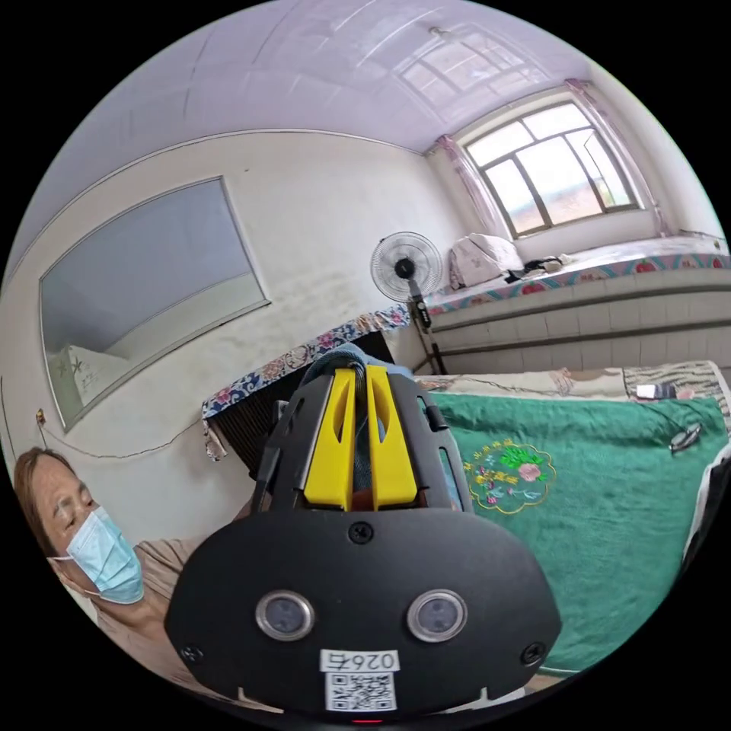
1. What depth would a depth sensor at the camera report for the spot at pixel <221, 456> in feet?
3.3 feet
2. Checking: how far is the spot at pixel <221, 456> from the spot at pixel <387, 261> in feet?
5.1 feet
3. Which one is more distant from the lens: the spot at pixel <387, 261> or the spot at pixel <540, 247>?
the spot at pixel <540, 247>
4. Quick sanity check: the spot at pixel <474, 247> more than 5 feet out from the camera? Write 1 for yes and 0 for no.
1
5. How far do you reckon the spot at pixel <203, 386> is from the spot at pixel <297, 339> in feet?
2.2 feet
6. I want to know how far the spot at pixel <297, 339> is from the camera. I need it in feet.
4.5 feet
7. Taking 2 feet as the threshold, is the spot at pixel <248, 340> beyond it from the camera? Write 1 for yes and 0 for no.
1
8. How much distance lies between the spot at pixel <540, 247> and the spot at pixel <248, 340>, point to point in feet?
11.8 feet
